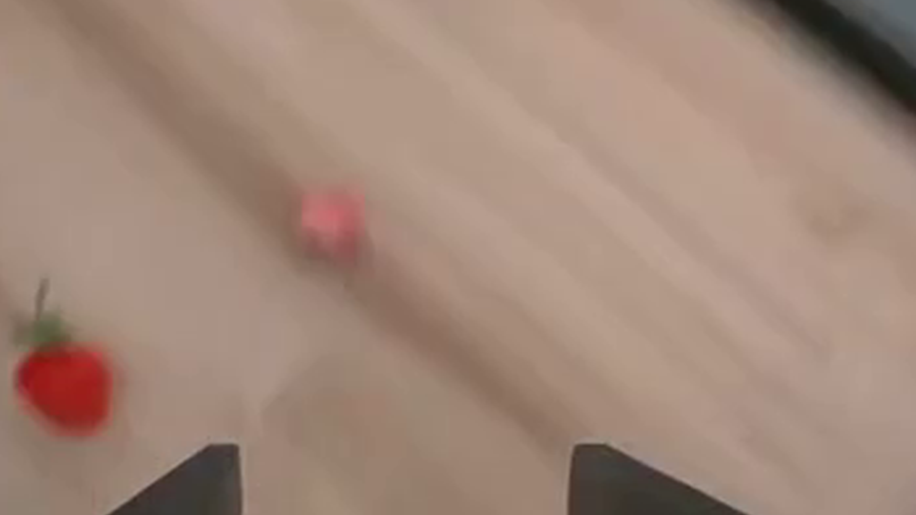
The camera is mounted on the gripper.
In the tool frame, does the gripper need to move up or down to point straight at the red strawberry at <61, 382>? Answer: down
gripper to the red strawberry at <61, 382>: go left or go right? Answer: left
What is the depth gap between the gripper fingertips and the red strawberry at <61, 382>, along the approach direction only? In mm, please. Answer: 240 mm
